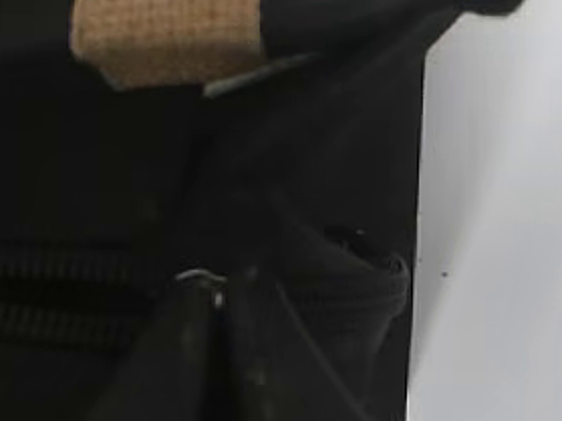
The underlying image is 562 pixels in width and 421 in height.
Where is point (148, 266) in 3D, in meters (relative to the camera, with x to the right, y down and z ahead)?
(-0.018, 0.007, 0.131)

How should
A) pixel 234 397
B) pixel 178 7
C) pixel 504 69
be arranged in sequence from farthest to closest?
pixel 504 69
pixel 178 7
pixel 234 397

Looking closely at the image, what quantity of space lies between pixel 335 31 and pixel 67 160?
40mm

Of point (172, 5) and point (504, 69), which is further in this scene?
point (504, 69)

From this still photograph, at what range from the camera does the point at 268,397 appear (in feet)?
0.298

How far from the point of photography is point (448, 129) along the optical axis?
30.7 centimetres

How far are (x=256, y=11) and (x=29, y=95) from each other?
0.113 ft

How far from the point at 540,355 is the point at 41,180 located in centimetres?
21.7

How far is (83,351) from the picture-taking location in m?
0.134

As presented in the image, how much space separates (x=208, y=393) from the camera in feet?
0.310

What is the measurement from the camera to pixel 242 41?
0.126 meters

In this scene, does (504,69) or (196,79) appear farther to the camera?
(504,69)

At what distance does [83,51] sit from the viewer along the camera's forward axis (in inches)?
4.99

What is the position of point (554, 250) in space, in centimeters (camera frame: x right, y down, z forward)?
(8.4, 1.2, 31.0)

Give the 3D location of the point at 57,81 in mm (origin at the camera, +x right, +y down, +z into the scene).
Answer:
(-31, -18, 134)

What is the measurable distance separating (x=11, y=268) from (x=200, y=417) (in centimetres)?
5.2

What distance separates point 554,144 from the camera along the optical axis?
1.008 ft

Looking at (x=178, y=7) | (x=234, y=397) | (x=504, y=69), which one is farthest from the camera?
(x=504, y=69)

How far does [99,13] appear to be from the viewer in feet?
0.410

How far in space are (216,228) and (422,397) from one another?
0.639 ft

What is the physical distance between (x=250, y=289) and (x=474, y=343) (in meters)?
0.210

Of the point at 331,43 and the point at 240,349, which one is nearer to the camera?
the point at 240,349

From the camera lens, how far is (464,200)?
308mm
